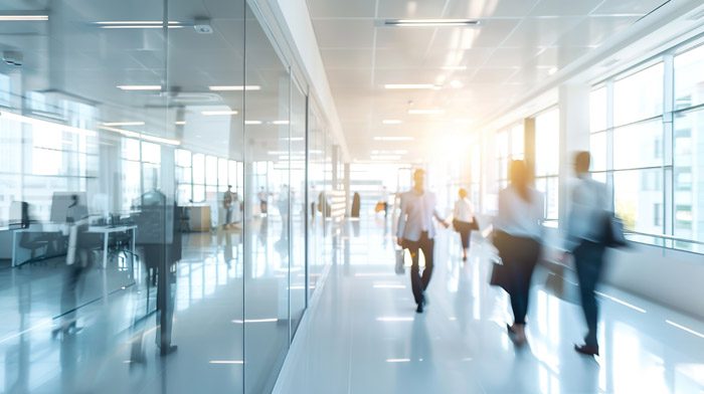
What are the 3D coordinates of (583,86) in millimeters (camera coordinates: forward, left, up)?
(8141, -4530, 2152)

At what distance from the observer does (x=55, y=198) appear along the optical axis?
5.25 metres

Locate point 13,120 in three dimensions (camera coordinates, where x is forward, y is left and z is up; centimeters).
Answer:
(270, 219, 50)

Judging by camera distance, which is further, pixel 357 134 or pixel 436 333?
pixel 357 134

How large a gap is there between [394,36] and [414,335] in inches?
152

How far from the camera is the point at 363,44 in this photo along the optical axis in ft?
19.8

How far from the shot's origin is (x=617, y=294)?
642cm

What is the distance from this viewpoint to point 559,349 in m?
4.15

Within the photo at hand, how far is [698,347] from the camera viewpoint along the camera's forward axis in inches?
164

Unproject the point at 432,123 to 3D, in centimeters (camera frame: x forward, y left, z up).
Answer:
(1344, -261, 238)

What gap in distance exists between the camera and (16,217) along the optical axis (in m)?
2.74

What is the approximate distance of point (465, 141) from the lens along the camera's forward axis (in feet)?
55.3

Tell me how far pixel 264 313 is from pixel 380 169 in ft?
93.9

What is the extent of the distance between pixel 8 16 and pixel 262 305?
5.11 m

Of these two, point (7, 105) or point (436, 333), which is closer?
point (7, 105)

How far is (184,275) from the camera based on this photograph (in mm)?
9453

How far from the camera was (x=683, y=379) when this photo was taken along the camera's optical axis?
3428 mm

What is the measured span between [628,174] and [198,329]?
7269 millimetres

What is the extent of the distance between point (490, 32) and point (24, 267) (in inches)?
359

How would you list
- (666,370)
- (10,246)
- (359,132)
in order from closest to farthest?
(666,370) → (10,246) → (359,132)

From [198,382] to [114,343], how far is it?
2.64m

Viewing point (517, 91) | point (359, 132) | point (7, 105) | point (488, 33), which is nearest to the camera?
point (7, 105)

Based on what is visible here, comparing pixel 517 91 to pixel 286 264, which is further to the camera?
pixel 517 91
